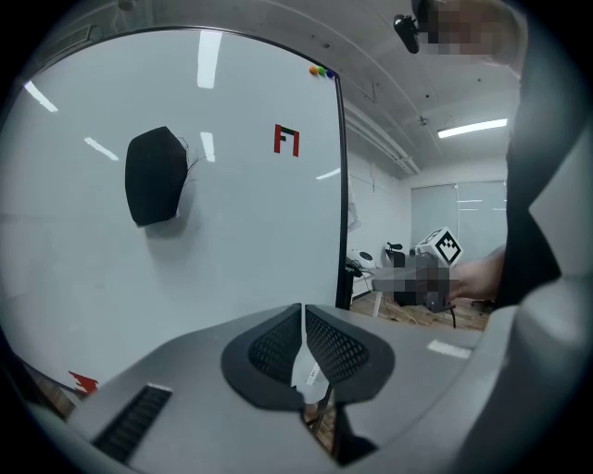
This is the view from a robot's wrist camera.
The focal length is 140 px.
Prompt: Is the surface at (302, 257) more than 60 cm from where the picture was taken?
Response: no

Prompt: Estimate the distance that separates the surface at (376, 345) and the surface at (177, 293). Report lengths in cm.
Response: 23.1 cm

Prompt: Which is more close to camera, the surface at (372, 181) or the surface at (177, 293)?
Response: the surface at (177, 293)

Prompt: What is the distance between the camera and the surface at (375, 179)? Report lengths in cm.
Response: 255.3 cm

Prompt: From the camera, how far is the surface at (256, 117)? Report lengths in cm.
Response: 18.8 cm

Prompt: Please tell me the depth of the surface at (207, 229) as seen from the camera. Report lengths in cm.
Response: 17.1 cm

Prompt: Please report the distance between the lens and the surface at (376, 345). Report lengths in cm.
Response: 4.7 cm

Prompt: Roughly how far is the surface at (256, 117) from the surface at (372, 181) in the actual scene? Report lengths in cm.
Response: 290.7 cm

